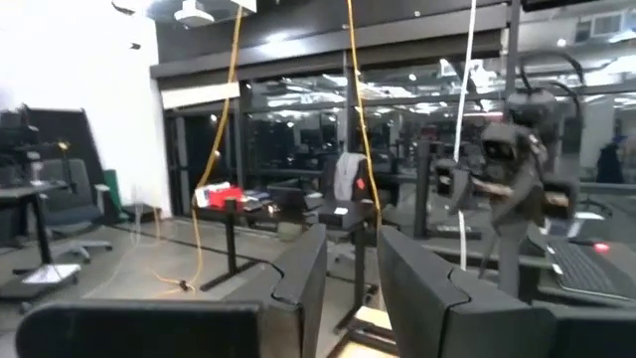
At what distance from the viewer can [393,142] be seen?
363.8cm

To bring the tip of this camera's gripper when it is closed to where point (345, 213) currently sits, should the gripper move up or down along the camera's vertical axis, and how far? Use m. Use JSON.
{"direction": "down", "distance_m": 0.207}

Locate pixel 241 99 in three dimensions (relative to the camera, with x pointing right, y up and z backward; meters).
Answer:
(-1.058, 1.100, -4.301)

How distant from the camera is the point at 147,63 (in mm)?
4691

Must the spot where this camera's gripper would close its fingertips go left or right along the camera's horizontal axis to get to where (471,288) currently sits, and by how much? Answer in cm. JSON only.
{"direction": "right", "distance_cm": 2.0}

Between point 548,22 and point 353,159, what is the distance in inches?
81.87

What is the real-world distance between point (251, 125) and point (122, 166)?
82.62 inches

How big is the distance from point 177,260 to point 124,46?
3161mm

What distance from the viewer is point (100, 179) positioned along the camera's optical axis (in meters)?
4.396

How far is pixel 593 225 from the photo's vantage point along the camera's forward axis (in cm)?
196.0

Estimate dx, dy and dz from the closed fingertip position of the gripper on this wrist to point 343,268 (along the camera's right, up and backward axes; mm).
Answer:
(211, -828, -3066)

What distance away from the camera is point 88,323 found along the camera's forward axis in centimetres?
3.5

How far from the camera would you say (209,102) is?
14.914ft

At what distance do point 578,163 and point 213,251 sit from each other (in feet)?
13.223

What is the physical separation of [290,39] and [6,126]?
2.713 meters

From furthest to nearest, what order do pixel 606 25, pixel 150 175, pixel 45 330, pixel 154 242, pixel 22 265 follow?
pixel 150 175 > pixel 154 242 > pixel 22 265 > pixel 606 25 > pixel 45 330

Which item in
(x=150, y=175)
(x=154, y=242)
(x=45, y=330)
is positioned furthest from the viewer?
(x=150, y=175)

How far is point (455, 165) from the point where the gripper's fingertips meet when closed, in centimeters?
43.0

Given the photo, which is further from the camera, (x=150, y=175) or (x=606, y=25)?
(x=150, y=175)

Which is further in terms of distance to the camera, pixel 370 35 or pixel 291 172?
pixel 291 172

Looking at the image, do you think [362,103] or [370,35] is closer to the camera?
[370,35]

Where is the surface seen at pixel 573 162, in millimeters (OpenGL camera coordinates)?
(2558, 198, -3217)

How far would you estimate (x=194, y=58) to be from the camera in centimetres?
435.6

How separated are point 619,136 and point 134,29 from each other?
5.918 metres

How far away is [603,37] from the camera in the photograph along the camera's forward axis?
285.7cm

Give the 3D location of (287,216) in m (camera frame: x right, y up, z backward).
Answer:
(-0.249, -0.255, -2.410)

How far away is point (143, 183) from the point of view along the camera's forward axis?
4848 millimetres
